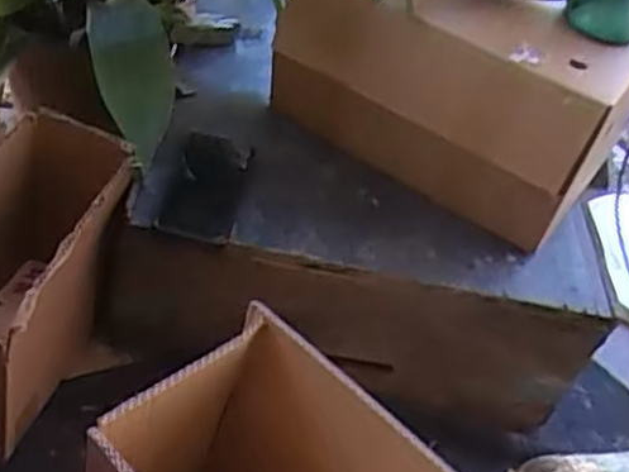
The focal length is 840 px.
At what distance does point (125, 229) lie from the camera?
2.864 ft

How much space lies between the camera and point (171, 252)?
872 millimetres

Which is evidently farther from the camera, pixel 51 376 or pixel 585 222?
pixel 585 222

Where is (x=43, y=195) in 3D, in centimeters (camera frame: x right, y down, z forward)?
(-32.8, -4.9, 98.6)

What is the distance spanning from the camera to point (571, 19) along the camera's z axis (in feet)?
2.97

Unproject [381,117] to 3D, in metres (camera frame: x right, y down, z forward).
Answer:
(0.075, -0.136, 0.976)

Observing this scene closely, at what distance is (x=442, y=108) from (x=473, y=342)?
255mm

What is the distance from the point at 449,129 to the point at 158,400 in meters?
0.52

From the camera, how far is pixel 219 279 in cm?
89.2

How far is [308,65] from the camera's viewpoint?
0.97m

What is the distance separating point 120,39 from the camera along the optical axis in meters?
1.01

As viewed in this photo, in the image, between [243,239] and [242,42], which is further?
[242,42]

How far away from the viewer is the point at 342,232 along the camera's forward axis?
0.93 m

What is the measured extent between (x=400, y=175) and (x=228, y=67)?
384 millimetres

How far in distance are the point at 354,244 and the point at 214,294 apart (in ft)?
0.53

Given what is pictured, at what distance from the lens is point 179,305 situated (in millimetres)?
918

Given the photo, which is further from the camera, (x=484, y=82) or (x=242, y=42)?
(x=242, y=42)

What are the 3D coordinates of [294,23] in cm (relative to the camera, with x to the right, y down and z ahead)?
(-2.4, -24.0, 95.1)

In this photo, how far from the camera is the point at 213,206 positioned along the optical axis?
0.94m

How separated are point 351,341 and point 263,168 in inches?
8.83

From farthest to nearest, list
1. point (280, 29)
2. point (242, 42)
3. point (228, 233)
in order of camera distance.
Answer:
point (242, 42), point (280, 29), point (228, 233)

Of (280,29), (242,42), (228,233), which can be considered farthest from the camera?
(242,42)

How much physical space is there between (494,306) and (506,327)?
3.4 centimetres
